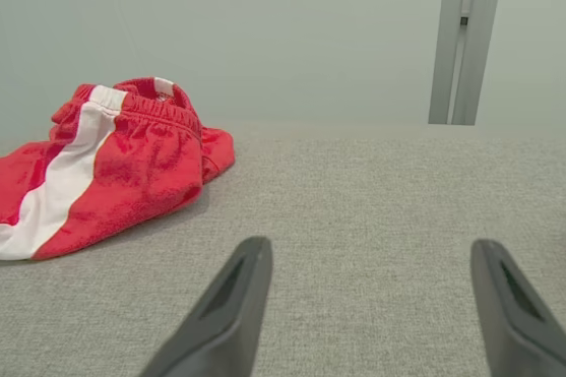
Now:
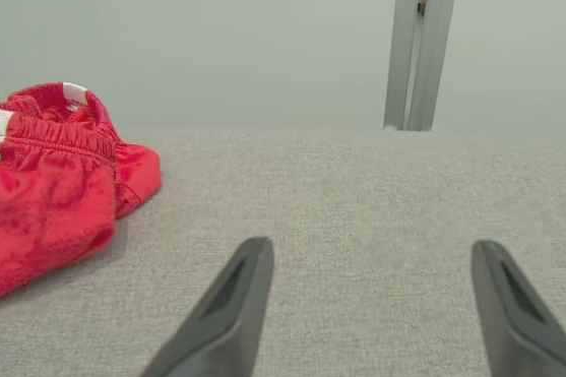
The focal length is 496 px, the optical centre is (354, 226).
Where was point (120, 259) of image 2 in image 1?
[205, 213]
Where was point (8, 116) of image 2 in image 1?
[123, 95]
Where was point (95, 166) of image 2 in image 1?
[187, 137]
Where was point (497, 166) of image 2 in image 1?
[527, 152]
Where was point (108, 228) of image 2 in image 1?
[197, 186]
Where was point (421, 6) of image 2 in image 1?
[464, 18]
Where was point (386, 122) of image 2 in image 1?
[430, 123]
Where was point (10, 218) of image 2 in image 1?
[124, 173]
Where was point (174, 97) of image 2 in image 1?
[236, 99]
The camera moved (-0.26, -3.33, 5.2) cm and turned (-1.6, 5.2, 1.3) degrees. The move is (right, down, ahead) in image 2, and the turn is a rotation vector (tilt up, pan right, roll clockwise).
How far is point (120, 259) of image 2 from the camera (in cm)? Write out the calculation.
Match in image 1: (205, 213)
Lens distortion: small
With the camera's turn undone = (205, 213) rotated by (1.6, -5.2, -1.3) degrees = (154, 202)
Shift in y = 202 - 259 = -57 px
Pixels from centre = 202 - 226 = -24 px
Depth = (focal length · move down - pixels from centre · move ahead) / shift = (496 · (-3.33) - (-24) · 5.2) / (-57) = (-1651.68 - (-124.8)) / (-57) = -1526.88 / (-57) = 26.8 cm
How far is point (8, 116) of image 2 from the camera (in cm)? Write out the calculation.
Match in image 1: (123, 95)
Lens distortion: too large to triangulate
Estimated depth ≈ 24.6 cm
